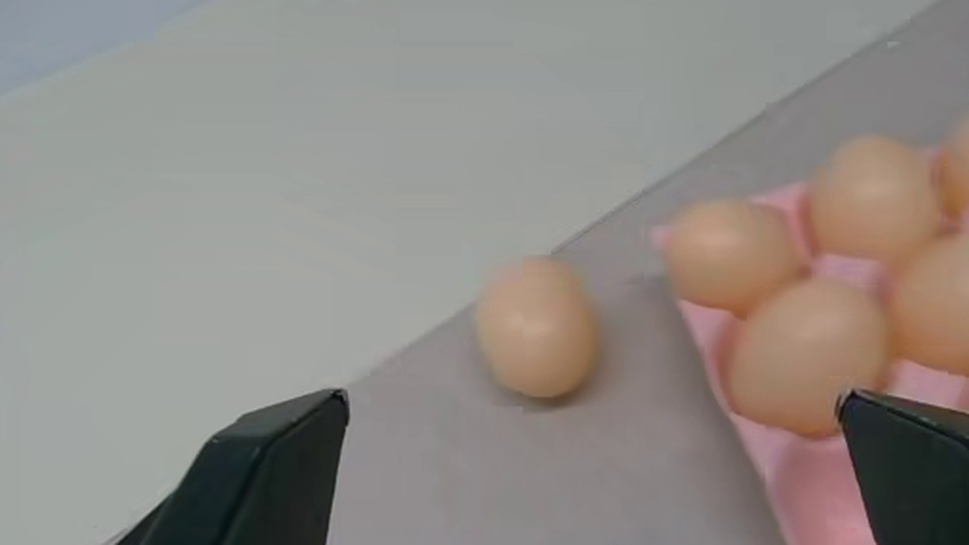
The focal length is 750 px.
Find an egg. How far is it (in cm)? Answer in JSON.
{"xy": [538, 325], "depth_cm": 22.7}
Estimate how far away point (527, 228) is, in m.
0.30
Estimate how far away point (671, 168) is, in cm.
31.5
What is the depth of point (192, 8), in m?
0.53
